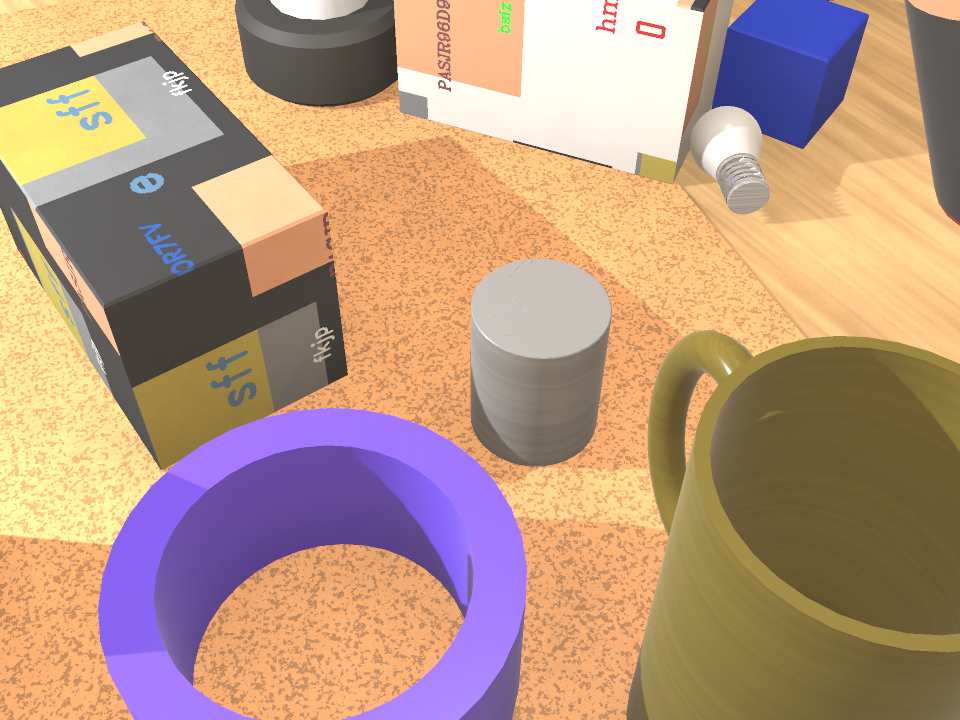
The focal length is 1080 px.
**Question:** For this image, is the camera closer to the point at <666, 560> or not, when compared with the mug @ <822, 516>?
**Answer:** yes

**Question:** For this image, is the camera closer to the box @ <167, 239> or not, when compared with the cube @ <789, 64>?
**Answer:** yes

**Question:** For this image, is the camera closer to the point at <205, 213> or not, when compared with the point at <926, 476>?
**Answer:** no

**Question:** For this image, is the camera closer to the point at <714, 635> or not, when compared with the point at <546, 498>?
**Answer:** yes

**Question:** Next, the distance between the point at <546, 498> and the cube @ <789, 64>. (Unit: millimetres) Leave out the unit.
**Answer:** 215

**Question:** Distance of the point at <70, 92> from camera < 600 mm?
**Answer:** yes

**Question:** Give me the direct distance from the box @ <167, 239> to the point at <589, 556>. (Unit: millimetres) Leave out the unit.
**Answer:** 151

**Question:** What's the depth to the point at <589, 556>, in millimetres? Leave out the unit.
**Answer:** 317

